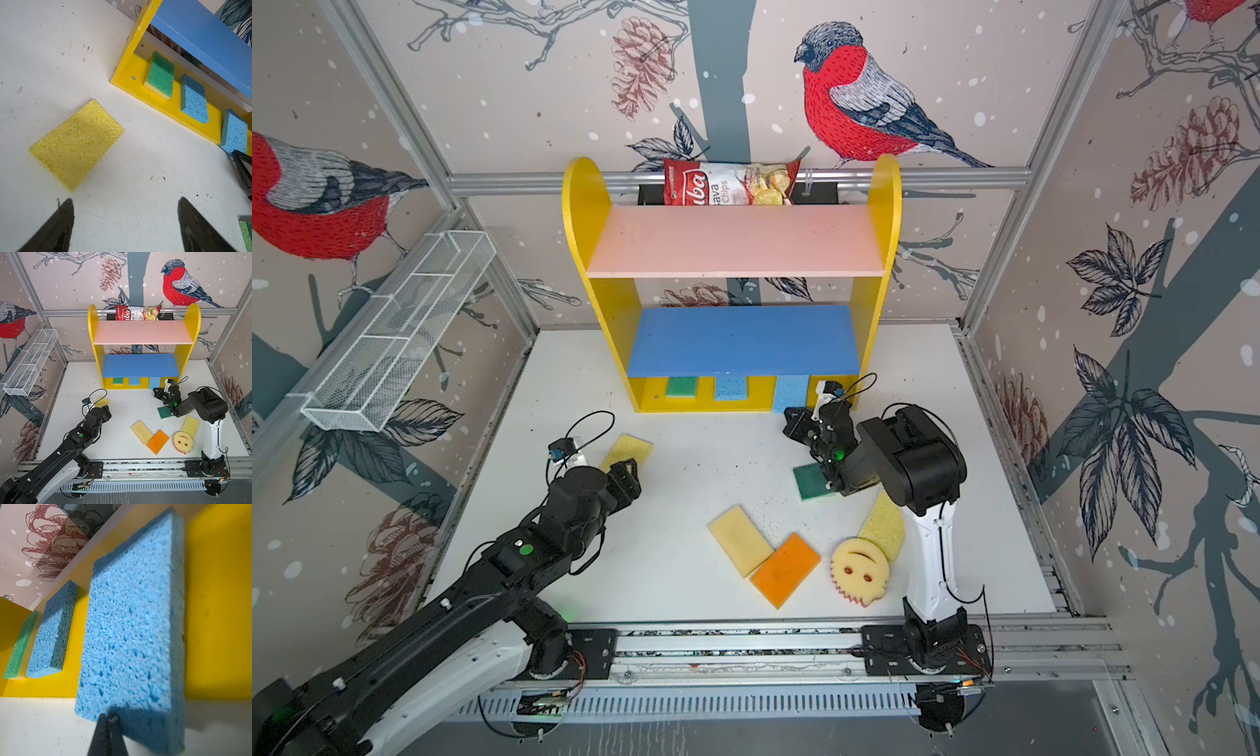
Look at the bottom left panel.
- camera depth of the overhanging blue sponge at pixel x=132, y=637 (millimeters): 91
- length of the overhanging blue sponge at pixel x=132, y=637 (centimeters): 12.2
